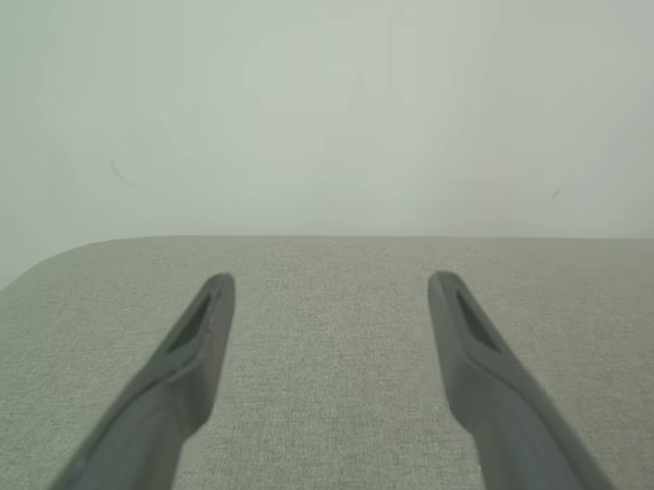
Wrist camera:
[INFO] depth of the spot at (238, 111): 62 centimetres
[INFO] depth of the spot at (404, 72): 60 centimetres
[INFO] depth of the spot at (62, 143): 63 centimetres
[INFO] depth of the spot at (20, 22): 57 centimetres
